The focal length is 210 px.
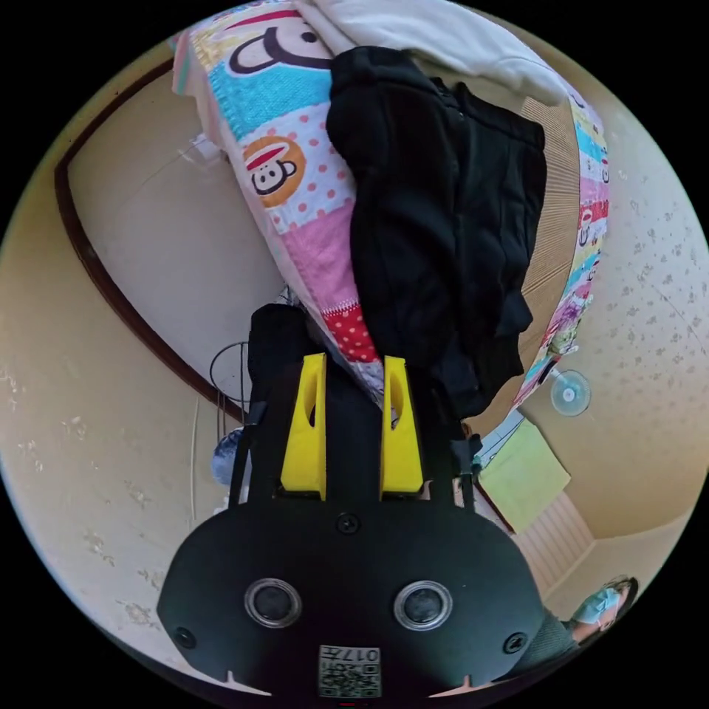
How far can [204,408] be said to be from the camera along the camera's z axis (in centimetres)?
77.3

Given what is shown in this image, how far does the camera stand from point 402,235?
19.4 centimetres

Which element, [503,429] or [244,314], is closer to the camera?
[244,314]

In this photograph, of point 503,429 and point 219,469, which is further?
point 503,429

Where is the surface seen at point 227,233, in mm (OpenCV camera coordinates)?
(-447, -447, 562)

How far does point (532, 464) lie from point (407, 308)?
2647mm

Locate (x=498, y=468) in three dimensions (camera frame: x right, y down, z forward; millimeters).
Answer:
(1558, 1165, 1802)

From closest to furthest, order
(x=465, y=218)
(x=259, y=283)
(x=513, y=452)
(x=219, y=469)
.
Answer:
1. (x=465, y=218)
2. (x=219, y=469)
3. (x=259, y=283)
4. (x=513, y=452)

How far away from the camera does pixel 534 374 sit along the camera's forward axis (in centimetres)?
106.3

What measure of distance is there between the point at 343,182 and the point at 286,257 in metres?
0.106

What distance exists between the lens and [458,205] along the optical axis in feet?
0.613

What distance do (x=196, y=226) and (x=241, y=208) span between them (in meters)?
0.171

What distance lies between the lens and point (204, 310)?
27.01 inches

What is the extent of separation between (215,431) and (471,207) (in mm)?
1076

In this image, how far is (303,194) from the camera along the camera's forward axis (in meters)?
0.157

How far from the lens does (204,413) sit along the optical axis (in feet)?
2.512

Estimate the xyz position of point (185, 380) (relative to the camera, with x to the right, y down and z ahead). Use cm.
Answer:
(-74.7, 8.2, 73.2)

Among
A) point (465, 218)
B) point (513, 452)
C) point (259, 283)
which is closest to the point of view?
point (465, 218)

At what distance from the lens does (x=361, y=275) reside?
222mm

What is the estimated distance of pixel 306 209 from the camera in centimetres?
16.8

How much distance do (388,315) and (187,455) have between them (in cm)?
82.0

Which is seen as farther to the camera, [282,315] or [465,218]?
[282,315]

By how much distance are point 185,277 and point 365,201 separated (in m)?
0.777
